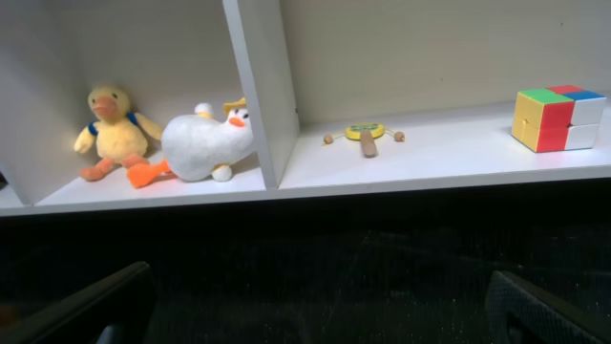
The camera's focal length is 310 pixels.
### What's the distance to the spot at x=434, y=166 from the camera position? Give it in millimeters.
Estimated at 316 mm.

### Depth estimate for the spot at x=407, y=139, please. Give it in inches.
Looks like 15.3 in.

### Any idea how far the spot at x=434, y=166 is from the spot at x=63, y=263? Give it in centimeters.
Approximately 48.6 cm.

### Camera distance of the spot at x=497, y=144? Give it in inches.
That's 13.4 in.

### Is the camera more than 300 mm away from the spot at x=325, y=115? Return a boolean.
True

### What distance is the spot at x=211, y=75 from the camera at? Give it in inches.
Maybe 17.8 in.

